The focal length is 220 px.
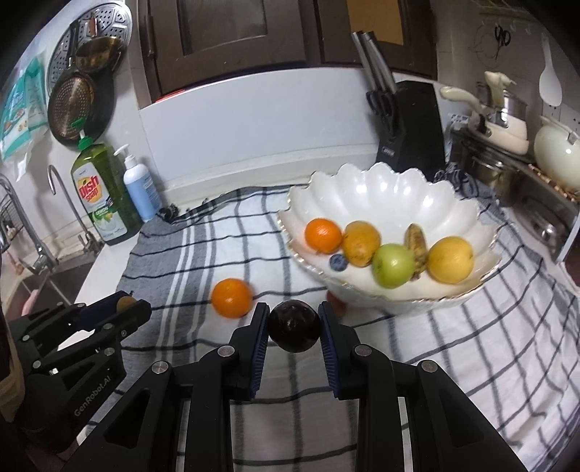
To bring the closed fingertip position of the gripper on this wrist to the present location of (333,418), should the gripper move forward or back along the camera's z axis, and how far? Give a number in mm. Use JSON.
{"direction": "forward", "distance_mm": 20}

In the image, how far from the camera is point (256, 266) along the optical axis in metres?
0.298

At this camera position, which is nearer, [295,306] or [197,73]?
[295,306]

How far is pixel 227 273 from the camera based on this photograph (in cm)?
29.4

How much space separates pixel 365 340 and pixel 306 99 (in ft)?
1.461

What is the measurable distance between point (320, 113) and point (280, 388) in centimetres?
48.6

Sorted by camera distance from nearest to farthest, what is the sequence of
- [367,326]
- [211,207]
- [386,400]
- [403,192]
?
[386,400] → [367,326] → [403,192] → [211,207]

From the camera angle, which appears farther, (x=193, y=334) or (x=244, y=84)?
(x=244, y=84)

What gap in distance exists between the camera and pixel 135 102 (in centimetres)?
30.6

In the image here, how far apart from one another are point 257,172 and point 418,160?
0.349 meters

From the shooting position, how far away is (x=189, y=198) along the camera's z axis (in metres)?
0.471

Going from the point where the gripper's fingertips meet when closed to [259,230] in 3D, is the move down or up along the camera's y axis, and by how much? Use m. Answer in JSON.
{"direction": "up", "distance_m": 0.068}

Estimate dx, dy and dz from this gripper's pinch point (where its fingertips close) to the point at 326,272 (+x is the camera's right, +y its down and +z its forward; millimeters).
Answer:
(38, -10, 129)

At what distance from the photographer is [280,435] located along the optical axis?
14.2 centimetres

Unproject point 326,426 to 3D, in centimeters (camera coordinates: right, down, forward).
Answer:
(2.9, 14.9, 14.5)

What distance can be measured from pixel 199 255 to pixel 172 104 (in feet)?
1.062

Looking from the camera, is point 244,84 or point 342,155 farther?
point 342,155

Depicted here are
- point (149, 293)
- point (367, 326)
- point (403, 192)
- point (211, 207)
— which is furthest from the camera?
point (211, 207)

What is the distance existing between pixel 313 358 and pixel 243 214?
28.8 centimetres

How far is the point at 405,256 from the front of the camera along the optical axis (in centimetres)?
21.2

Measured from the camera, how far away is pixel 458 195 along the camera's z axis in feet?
1.276

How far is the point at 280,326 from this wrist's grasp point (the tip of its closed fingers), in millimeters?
26

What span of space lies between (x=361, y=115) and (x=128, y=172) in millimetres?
523

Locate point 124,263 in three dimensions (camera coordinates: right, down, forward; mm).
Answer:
(-326, 26, 343)

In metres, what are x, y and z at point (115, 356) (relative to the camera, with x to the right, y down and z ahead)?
(-0.095, 0.057, 0.082)

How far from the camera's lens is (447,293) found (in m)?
0.200

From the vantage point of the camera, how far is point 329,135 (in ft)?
1.485
